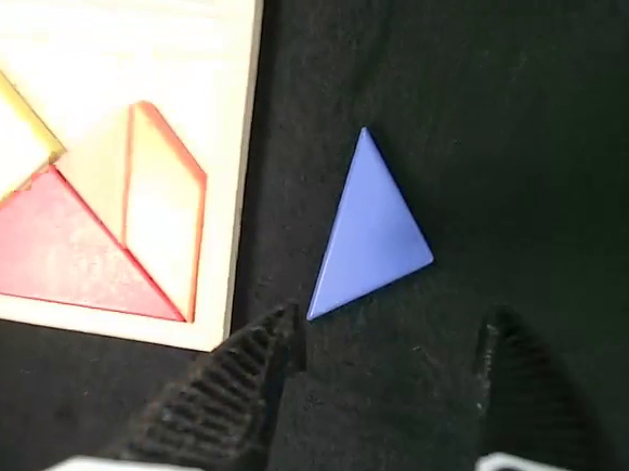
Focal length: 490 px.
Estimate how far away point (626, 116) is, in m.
0.153
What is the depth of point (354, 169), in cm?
15.8
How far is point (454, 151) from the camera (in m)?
0.159
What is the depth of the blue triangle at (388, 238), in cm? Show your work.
Real size: about 3.3 cm
Edges: (333, 223), (430, 250)
Size in pixels = sqrt((430 - 333)^2 + (250 - 223)^2) = 101 px
Depth = focal length * real size / size in pixels = 490 * 3.3 / 101 = 16.0 cm
